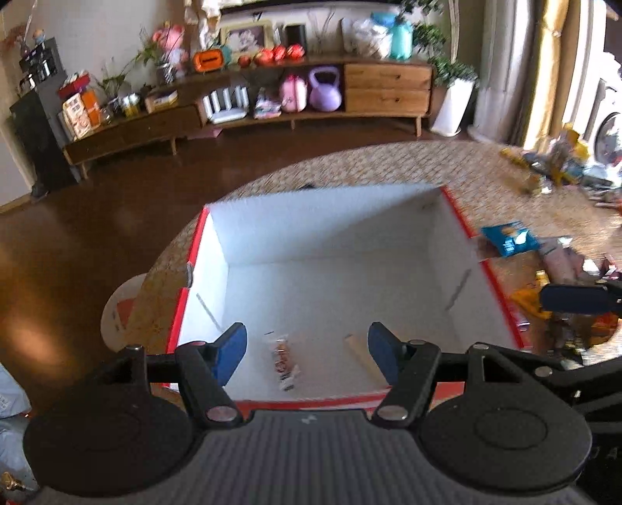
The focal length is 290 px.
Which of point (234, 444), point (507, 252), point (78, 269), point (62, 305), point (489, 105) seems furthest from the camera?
point (489, 105)

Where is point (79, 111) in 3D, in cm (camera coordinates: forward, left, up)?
(135.0, 159.5, 102.7)

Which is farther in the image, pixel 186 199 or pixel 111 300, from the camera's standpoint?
pixel 186 199

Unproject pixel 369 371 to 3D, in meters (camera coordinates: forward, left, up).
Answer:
(0.277, -0.062, -0.115)

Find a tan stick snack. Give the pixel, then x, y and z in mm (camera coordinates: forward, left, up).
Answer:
[360, 356], at (289, -54, -101)

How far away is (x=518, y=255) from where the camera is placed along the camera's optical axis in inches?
14.15

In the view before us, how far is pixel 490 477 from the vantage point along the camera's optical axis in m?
0.035

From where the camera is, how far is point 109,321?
2.259 feet

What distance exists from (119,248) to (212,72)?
109.1 centimetres

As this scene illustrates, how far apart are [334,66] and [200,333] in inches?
61.10

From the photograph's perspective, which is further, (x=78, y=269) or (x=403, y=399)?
(x=78, y=269)

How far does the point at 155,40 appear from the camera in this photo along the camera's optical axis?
1.245 metres

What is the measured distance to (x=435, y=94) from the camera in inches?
54.50

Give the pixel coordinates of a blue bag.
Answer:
(509, 241)

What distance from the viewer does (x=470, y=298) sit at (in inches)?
10.10

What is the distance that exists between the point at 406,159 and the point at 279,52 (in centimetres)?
129.7

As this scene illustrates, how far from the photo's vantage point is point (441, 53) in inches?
50.33

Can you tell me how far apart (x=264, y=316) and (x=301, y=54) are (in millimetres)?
1603

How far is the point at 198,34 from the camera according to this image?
4.000 feet

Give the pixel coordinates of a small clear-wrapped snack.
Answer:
[283, 359]
